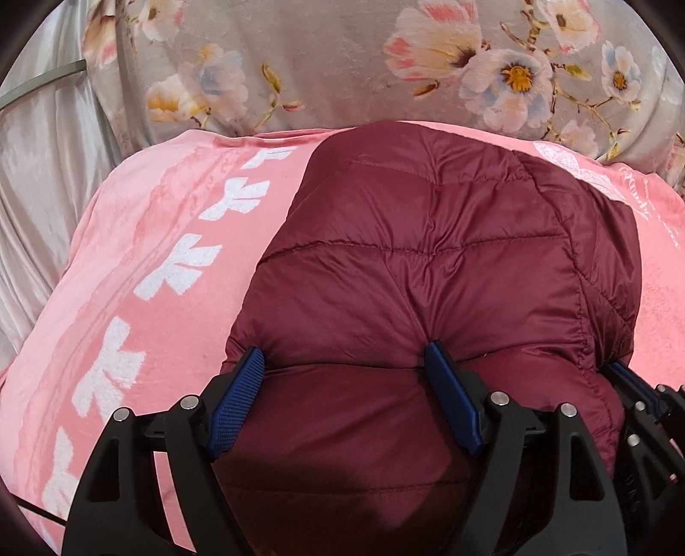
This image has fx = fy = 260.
Q: What's the depth of the spot at pixel (375, 236) in this frame?
A. 124 mm
B. 88 mm
A: A. 124 mm
Q: Let me know the depth of the spot at pixel (451, 372).
A. 85 mm
B. 55 mm
A: A. 85 mm
Q: Is the gap between the camera and the spot at pixel (323, 360) smaller than 200 mm?
A. Yes
B. No
A: A. Yes
Q: What distance separates the spot at pixel (232, 205) from the camera?
A. 527 mm
B. 346 mm
C. 801 mm
A: B. 346 mm
Q: Find the depth of the spot at pixel (391, 85).
A. 681 mm
B. 375 mm
A: B. 375 mm
Q: Camera distance of the spot at pixel (284, 451)?
A. 36 mm
B. 168 mm
C. 77 mm
A: C. 77 mm
Q: Estimate how far from the lens the spot at pixel (333, 179) is.
A. 297 mm
B. 71 mm
C. 35 mm
D. 145 mm
A: D. 145 mm
